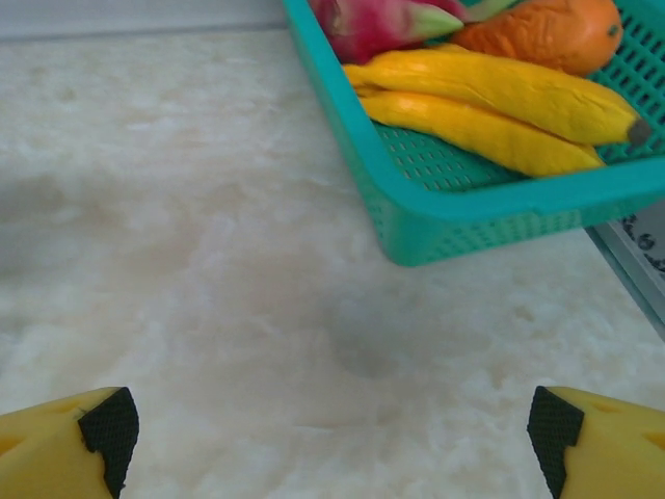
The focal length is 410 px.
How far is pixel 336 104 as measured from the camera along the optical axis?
0.193 metres

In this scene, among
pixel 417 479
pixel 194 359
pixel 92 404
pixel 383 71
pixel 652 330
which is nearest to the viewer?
pixel 92 404

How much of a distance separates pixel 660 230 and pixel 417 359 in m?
0.244

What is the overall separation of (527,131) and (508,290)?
0.335ft

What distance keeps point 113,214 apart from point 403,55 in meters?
0.236

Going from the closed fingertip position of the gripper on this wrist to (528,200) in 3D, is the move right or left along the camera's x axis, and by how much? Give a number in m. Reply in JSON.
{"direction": "right", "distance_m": 0.080}

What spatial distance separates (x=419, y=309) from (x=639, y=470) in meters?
0.191

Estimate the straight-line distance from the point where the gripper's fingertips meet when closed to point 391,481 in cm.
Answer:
13.3

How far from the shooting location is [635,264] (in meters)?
0.306

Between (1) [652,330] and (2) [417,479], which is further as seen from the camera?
(1) [652,330]

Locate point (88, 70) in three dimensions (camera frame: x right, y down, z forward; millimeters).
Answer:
(-217, -164, 360)

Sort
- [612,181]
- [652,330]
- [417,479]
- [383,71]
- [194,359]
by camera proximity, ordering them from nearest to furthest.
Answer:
[612,181], [417,479], [194,359], [652,330], [383,71]

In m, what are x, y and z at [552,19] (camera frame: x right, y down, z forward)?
(0.153, -0.163, 0.281)

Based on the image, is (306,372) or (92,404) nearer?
(92,404)

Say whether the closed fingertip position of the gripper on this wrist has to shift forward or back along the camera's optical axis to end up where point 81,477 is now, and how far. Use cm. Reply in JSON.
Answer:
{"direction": "back", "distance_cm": 1.8}

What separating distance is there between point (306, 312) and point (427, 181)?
139mm

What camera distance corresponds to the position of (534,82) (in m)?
0.248

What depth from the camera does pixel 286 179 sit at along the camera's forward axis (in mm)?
305

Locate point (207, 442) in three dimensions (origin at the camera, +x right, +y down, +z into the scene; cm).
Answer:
(-6.2, 9.4, 20.2)

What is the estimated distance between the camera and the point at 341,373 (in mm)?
227

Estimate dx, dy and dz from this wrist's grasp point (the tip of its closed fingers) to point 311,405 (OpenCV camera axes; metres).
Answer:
(-0.012, 0.045, 0.123)

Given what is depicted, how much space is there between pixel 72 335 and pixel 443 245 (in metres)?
0.215

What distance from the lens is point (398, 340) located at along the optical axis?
0.788ft

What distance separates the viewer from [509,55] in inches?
12.35

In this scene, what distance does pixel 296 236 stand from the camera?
0.277 meters

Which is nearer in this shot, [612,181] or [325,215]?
[612,181]

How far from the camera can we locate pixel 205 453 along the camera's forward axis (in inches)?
7.85
